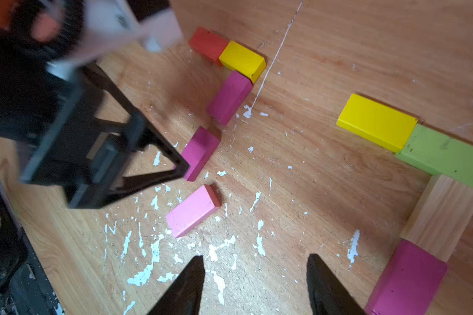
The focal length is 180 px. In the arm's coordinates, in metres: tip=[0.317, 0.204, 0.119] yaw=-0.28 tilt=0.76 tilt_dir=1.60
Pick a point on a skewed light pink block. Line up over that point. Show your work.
Skewed light pink block: pixel (194, 210)
Going straight down, the gripper lands at: (285, 239)
Gap right in the picture ≈ -0.103 m
Gap up in the picture ≈ 0.026 m
Picture right, in the arm's axes = (cos(yaw), sin(yaw)) = (cos(-0.28), sin(-0.28)) = (0.961, -0.276)
Picture up, in the arm's axes = (-sin(yaw), cos(yaw)) = (0.276, 0.961)
Move = gap right × picture right + gap up × picture up = -0.103 × (0.961, -0.276) + 0.026 × (0.276, 0.961) = (-0.092, 0.053) m
Goal = tip + move = (0.317, 0.204) + (-0.092, 0.053) = (0.225, 0.257) m
Distance to move = √((-0.092)² + 0.053²) = 0.106 m
Lined up before moving (within 0.02 m)? 0.106 ≥ 0.02, so no
